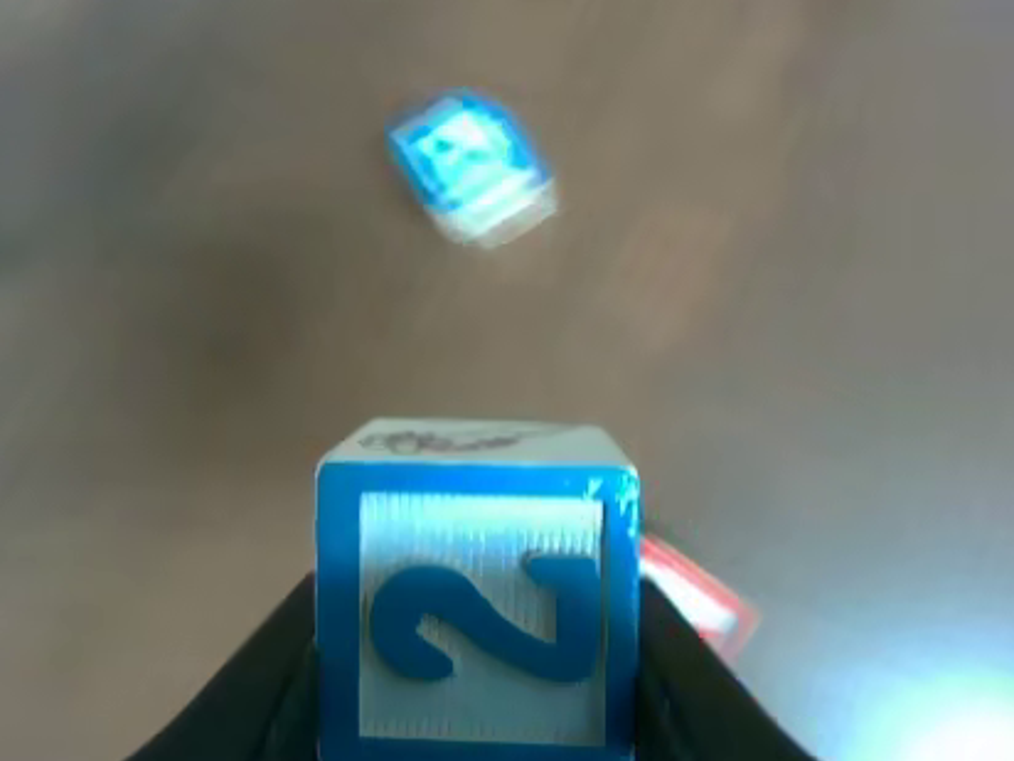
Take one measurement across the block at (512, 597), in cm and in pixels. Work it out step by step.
Actual size ≈ 2.9 cm
Endpoints: (318, 597), (636, 597)
Size in pixels = 636 − 318 = 318 px
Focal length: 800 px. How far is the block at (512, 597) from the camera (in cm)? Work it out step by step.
Depth = focal length × actual size ÷ size in pixels = 800 × 2.9 ÷ 318 = 7.3 cm
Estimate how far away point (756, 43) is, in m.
0.264
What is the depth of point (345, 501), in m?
0.073
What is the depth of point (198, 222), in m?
0.281
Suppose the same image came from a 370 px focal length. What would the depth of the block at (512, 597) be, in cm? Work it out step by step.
Depth = focal length × actual size ÷ size in pixels = 370 × 2.9 ÷ 318 = 3.4 cm
